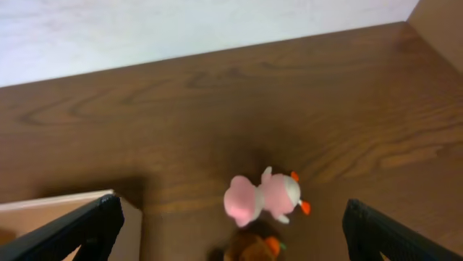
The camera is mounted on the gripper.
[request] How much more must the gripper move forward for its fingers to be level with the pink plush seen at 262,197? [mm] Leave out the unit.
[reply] 184
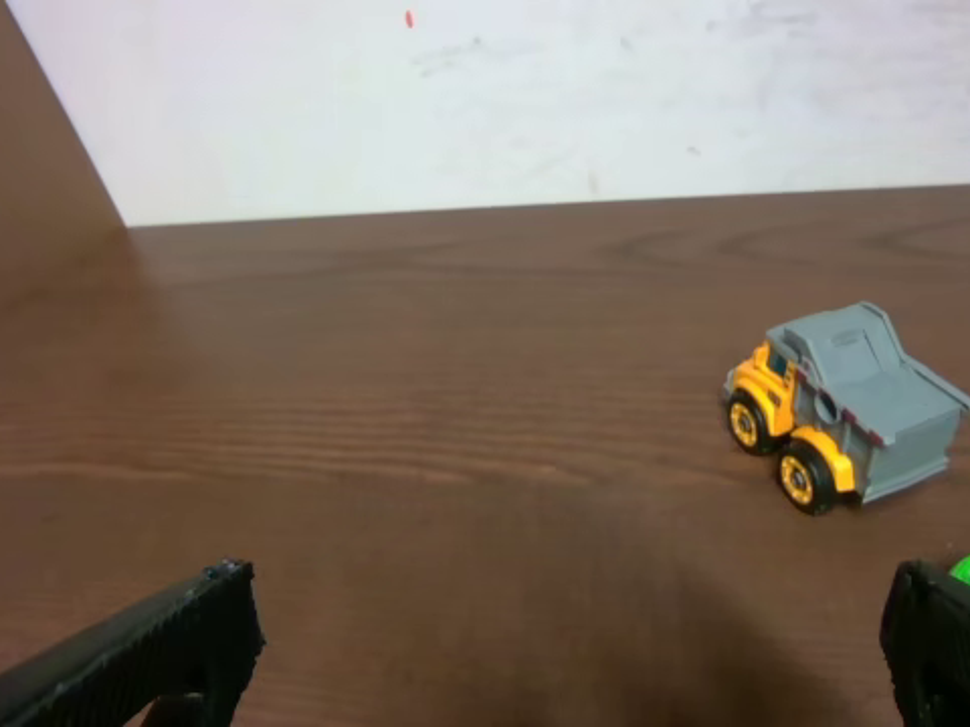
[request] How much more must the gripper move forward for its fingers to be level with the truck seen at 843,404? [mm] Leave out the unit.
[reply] 161
